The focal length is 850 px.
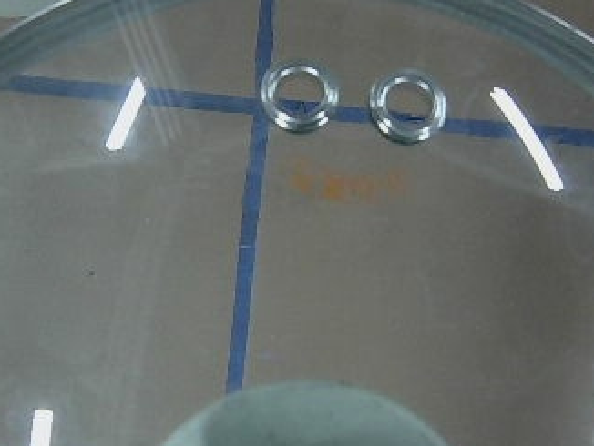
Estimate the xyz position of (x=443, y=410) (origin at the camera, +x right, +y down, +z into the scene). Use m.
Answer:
(0.090, 0.116, 0.525)

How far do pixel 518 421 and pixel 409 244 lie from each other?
13.1cm

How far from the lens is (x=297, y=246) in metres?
0.510

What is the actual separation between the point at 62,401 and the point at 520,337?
0.275m

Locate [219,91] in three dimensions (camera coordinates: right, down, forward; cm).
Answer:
(-4.5, -7.6, 49.6)

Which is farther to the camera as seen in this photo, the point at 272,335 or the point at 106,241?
the point at 272,335

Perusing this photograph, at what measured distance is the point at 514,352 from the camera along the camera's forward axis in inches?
20.70

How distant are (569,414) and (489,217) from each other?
13.3 centimetres

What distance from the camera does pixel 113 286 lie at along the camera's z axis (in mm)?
475

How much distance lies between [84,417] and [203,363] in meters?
0.082

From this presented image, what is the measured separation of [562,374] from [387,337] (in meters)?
0.111

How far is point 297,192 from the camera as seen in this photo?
510 mm

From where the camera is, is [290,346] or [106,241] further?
[290,346]

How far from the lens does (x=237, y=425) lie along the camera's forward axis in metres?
0.162

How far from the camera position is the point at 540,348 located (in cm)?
52.7

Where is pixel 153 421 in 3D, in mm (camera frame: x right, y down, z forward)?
(-82, 115, 481)

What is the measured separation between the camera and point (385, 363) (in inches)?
20.48

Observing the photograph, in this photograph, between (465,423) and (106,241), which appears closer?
(106,241)

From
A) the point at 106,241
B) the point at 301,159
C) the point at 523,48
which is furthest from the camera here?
the point at 301,159

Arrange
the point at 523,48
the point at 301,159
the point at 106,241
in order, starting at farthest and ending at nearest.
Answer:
the point at 301,159 > the point at 106,241 > the point at 523,48

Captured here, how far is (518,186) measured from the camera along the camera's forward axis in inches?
20.57

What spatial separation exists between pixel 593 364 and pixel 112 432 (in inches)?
11.57

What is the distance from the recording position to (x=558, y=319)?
1.728 feet
